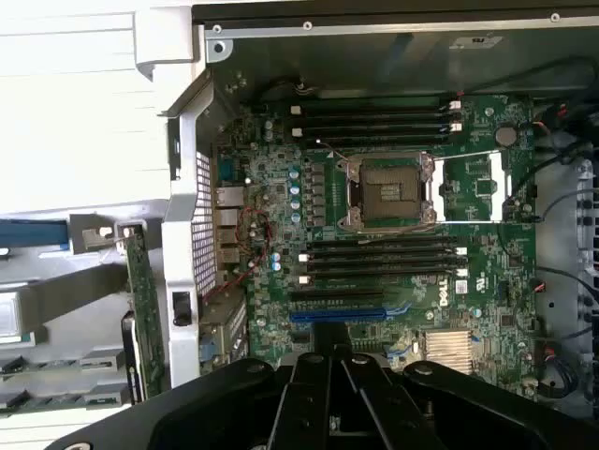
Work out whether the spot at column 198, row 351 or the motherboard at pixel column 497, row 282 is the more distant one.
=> motherboard at pixel column 497, row 282
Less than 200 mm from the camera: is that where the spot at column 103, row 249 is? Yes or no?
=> No.
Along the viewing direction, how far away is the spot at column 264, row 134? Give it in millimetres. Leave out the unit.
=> 354
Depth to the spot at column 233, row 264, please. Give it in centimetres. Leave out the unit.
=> 35.4
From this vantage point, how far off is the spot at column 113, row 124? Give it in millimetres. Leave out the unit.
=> 366
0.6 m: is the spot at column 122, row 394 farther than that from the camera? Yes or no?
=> No.
